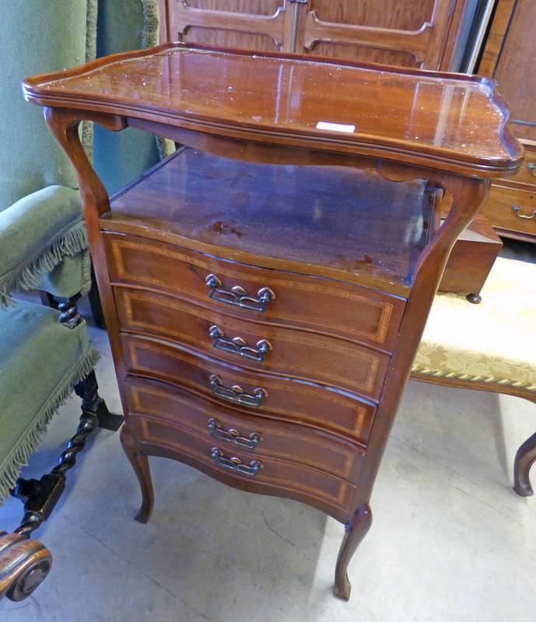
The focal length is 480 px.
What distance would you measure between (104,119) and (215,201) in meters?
0.20

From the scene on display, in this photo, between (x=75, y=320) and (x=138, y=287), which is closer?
(x=138, y=287)

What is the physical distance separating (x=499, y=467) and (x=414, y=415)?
10.4 inches

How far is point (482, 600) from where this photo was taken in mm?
1065

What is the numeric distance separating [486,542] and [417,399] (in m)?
0.46

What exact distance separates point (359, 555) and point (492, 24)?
1.83m

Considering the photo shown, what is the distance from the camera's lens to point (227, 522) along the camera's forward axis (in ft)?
3.87

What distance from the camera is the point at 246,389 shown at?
80 cm

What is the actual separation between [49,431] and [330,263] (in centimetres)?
108

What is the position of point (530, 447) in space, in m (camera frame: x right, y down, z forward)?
(0.66, 0.34, 1.20)

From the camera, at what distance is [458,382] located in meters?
1.09

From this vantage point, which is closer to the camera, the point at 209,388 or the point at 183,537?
the point at 209,388

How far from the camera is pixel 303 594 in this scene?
3.46 ft

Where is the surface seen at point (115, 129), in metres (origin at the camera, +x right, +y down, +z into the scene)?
(-0.20, -0.24, 0.63)

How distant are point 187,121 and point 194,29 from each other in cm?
172

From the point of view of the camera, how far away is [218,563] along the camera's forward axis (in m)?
1.10

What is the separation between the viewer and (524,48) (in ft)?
5.71

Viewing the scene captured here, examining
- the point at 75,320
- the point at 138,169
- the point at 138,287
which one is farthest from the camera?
the point at 138,169

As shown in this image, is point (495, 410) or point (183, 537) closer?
point (183, 537)

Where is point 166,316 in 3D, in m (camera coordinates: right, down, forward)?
(-0.17, 0.01, 0.79)

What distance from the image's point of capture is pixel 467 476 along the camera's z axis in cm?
131

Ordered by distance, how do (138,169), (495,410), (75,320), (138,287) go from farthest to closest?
(495,410) > (138,169) > (75,320) > (138,287)

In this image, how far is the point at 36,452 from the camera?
1.28 m
